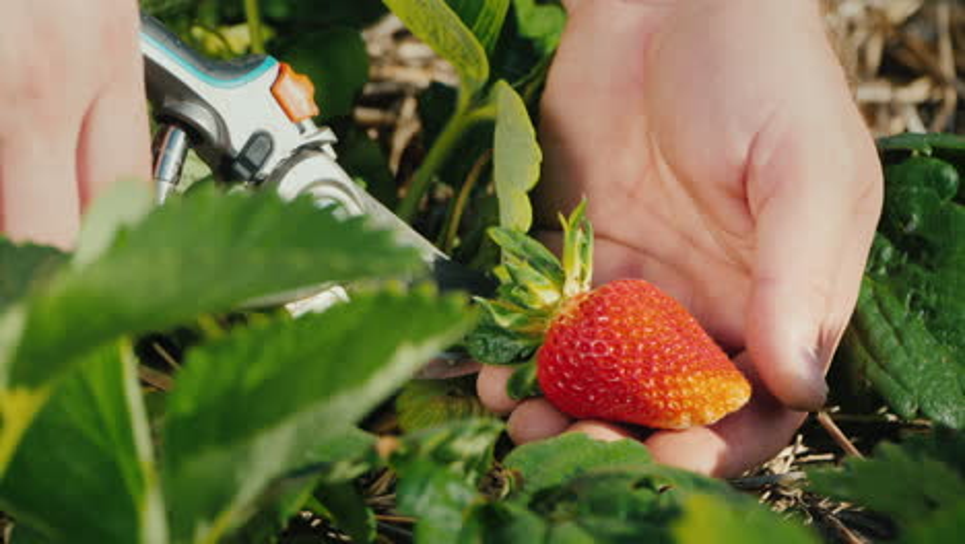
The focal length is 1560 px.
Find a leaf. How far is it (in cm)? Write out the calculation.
Pixel: (514, 159)
Opposite edges: (504, 81), (520, 231)
Size in pixels = sqrt((520 - 504)**2 + (231 - 81)**2) = 151 px
Physical size ~ 3.6 cm
Depth = focal length * physical size / size in pixels = 1560 * 3.6 / 151 = 37.2 cm
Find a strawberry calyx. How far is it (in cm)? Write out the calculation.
Pixel: (530, 289)
Opposite edges: (483, 361), (584, 200)
Size in pixels = sqrt((584 - 483)**2 + (361 - 200)**2) = 190 px
Physical size ~ 4.3 cm
Depth = focal length * physical size / size in pixels = 1560 * 4.3 / 190 = 35.3 cm
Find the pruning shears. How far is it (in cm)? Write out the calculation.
Pixel: (260, 134)
Opposite edges: (141, 48), (487, 287)
Size in pixels = sqrt((487 - 141)**2 + (287 - 48)**2) = 421 px
Physical size ~ 10.5 cm
Depth = focal length * physical size / size in pixels = 1560 * 10.5 / 421 = 38.9 cm
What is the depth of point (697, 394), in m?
0.34
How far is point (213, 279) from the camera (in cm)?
22.1
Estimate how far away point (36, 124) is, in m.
0.34
